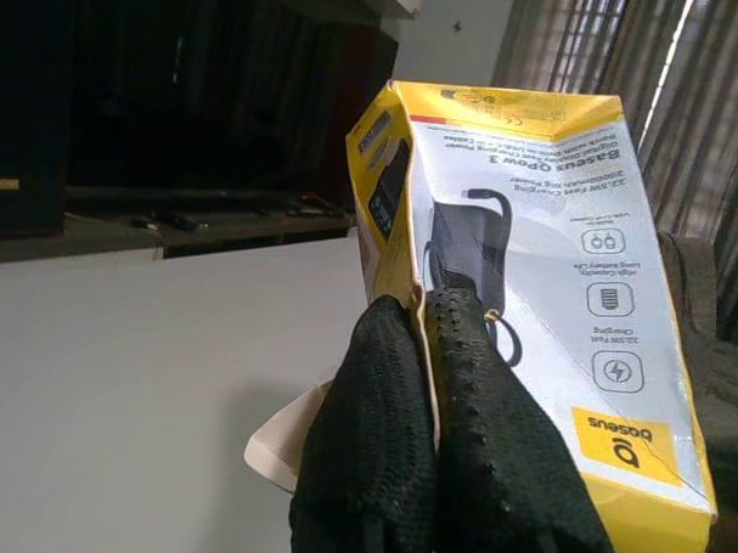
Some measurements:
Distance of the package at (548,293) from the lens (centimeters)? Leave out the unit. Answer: 13.2
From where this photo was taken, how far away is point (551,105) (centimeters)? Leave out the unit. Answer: 16.9
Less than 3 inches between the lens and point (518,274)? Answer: no
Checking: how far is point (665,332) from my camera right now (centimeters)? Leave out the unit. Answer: 12.2
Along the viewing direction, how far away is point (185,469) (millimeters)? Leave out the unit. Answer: 319
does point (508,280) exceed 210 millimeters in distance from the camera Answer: no
